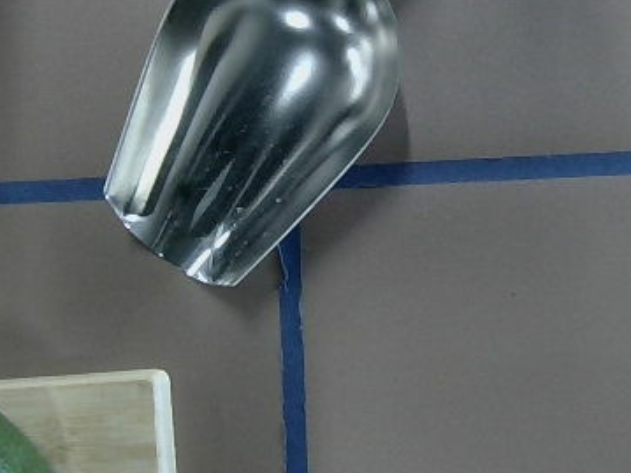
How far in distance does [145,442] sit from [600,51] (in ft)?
0.84

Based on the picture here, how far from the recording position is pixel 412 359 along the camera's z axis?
35.1cm

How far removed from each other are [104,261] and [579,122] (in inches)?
8.55

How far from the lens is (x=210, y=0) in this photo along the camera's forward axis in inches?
12.85

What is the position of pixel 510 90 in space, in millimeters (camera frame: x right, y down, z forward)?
(85, -64, 349)

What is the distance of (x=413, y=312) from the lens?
0.35m

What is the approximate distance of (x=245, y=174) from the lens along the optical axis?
340 mm

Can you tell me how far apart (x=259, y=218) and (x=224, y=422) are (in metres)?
0.09

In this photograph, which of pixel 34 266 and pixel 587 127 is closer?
pixel 587 127

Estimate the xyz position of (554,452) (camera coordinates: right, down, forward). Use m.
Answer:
(0.102, 0.092, 0.344)

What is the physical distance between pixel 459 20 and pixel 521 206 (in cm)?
8.6

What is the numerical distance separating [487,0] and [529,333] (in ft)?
0.48

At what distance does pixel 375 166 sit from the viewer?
1.164 ft

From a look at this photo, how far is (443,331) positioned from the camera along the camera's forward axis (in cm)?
35.0

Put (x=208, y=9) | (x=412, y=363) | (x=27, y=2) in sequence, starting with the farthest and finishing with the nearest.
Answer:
(x=27, y=2), (x=412, y=363), (x=208, y=9)

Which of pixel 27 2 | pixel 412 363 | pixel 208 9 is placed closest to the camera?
pixel 208 9

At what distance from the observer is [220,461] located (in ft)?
1.18

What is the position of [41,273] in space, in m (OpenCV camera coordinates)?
(-0.122, 0.016, 0.369)

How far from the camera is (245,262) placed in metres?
0.34

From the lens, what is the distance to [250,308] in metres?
0.36

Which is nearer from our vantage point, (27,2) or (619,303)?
(619,303)

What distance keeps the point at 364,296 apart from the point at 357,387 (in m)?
0.04
